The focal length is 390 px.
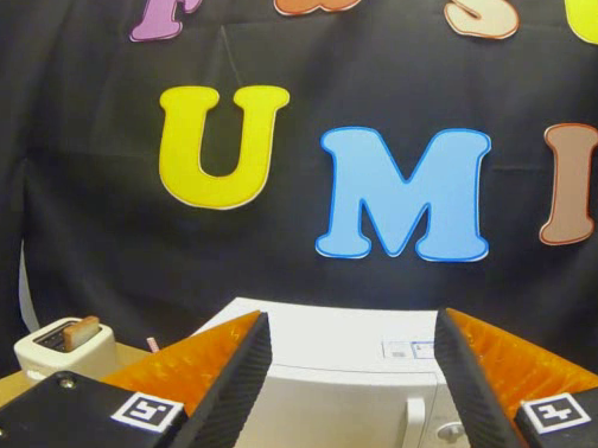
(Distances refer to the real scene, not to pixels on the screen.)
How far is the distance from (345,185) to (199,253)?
0.36 metres

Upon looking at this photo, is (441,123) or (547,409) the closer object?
(547,409)

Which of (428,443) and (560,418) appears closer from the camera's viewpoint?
(560,418)

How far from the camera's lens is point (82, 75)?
34.08 inches

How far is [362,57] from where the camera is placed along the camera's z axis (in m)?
0.73

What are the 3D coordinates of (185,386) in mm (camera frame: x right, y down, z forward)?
(-35, 57, 104)

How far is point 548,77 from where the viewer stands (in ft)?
2.09

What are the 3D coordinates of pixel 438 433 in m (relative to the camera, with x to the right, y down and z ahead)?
(0.161, 0.325, 0.416)

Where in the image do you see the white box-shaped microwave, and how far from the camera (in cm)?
(352, 402), 43.3 cm

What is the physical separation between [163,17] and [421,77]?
27.25 inches

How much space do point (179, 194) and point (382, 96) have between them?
49.0cm

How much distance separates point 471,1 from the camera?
672mm

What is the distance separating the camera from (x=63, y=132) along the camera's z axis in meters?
0.87

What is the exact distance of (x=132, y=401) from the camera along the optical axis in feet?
0.28

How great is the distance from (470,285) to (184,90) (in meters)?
0.78

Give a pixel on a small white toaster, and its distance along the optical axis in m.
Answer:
(65, 346), 0.547 m

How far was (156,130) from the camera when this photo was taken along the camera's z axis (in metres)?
0.83

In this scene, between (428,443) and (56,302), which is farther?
(56,302)

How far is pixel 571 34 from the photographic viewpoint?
62.1 cm
